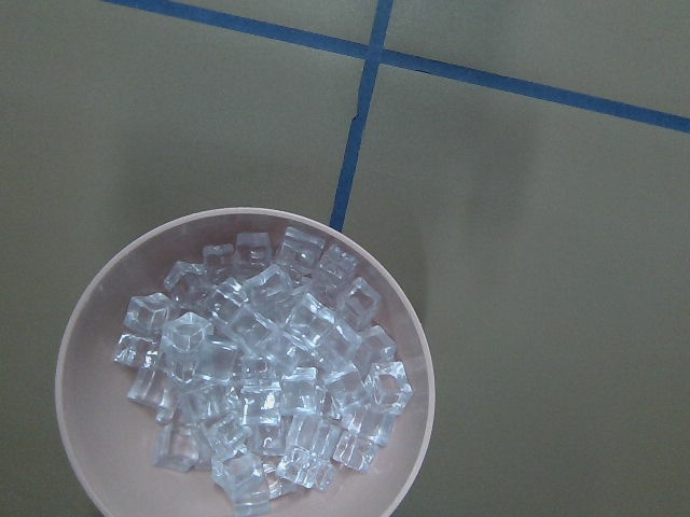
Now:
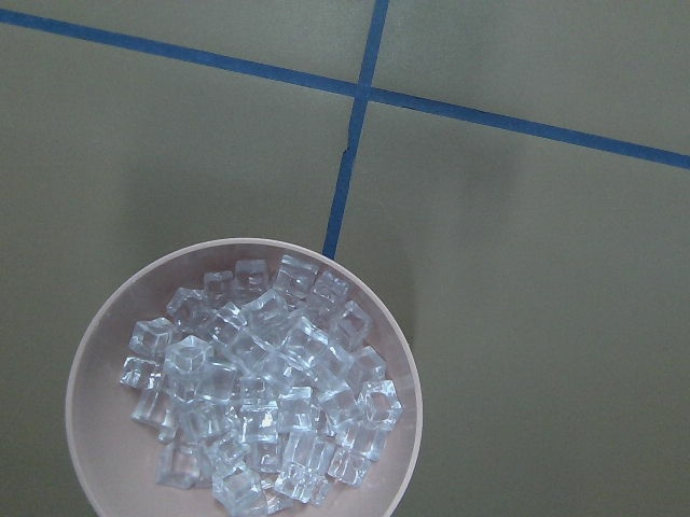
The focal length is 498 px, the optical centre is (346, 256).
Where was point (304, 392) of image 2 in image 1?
[309, 373]
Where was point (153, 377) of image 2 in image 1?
[150, 355]
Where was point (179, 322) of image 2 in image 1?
[177, 298]
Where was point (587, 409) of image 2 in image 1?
[605, 394]
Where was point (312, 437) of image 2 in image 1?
[316, 420]
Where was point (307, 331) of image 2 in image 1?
[313, 308]
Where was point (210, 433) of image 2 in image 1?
[209, 415]
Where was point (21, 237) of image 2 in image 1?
[11, 207]
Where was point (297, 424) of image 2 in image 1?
[300, 407]
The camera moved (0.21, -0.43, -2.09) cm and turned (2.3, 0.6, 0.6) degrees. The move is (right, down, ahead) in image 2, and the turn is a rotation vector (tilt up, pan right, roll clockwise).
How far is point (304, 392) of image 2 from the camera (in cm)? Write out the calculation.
Same point in image 1: (309, 373)
Lens distortion: small
With the camera's turn undone = (309, 373) rotated by (-2.3, -0.6, -0.6) degrees = (305, 395)
Shift in y = 395 - 392 = 3 px, too small to triangulate
Depth by eye ≈ 31.7 cm
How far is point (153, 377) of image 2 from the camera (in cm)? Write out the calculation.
Same point in image 1: (150, 355)
Lens distortion: small
With the camera's turn undone = (150, 355) rotated by (-2.3, -0.6, -0.6) degrees = (143, 379)
Shift in x = 143 - 153 = -10 px
Pixels from centre = 143 - 346 = -203 px
Depth = (focal length × move right - pixels from centre × move ahead) / shift = (498 × 0.21 - (-203) × (-2.09)) / (-10) = (104.58 - 424.27) / (-10) = -319.69 / (-10) = 32.0 cm
